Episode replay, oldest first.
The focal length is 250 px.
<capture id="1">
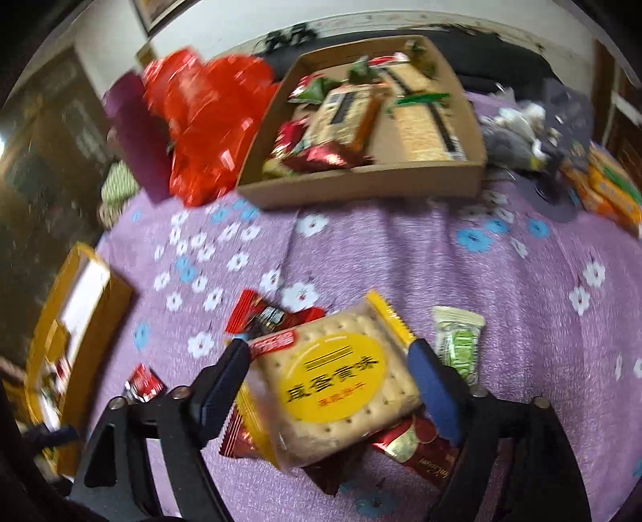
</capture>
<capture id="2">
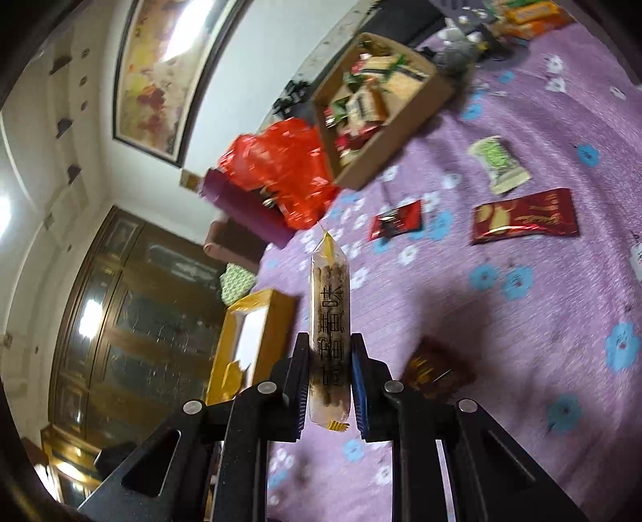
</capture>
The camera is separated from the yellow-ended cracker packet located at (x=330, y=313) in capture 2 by 105mm.
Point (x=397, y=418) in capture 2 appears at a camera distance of 66mm.
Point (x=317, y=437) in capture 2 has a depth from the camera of 207mm.
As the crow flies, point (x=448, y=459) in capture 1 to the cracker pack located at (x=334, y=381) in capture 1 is 77mm.
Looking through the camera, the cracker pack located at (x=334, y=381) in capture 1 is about 109mm away.
